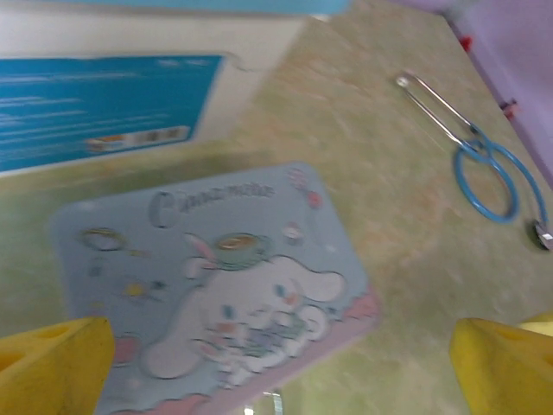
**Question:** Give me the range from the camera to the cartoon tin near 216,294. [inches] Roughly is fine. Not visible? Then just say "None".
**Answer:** 7

